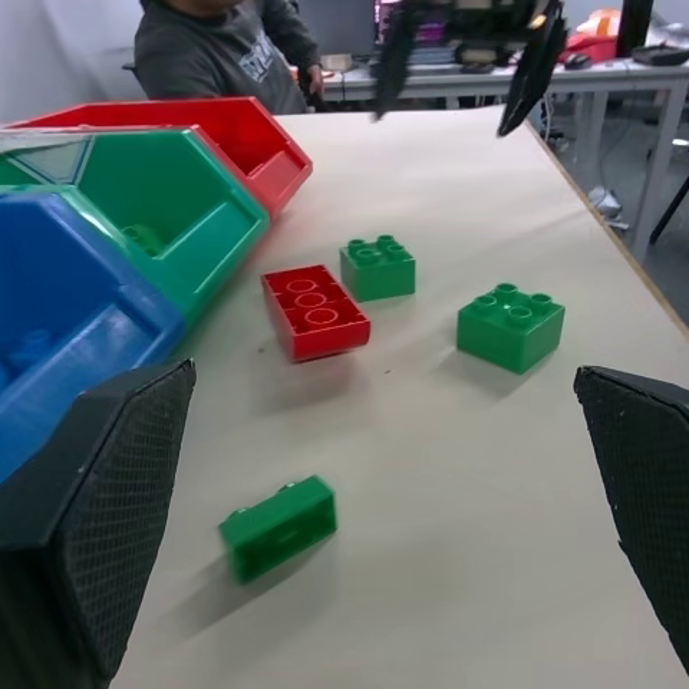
<question>how wide would u say the green square block at (508, 329) is</question>
<answer>4.2 cm</answer>
<question>Range to the green square block at (508, 329)?</question>
<answer>22.3 cm</answer>
